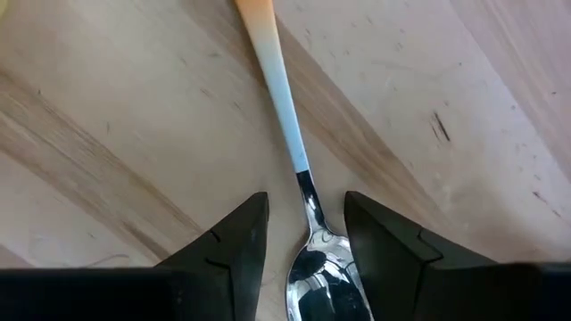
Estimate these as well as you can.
Query: Please tell me the depth of the orange-and-blue-handled metal spoon near 285,116 as seen from the camera.
Result: 9.6 cm
Query: Can you tell how far the point at 157,108 is from the camera?
Result: 9.7 cm
Query: How far apart are the point at 176,204 and the orange-and-blue-handled metal spoon near 285,116 in real space, point to point?
Result: 5.2 cm
Query: Tell me the distance between the camera and the point at 483,145.
Result: 10.5 cm
Query: I need the actual distance from the point at 452,76 to the point at 483,145, not the on-screen one.
Result: 2.9 cm
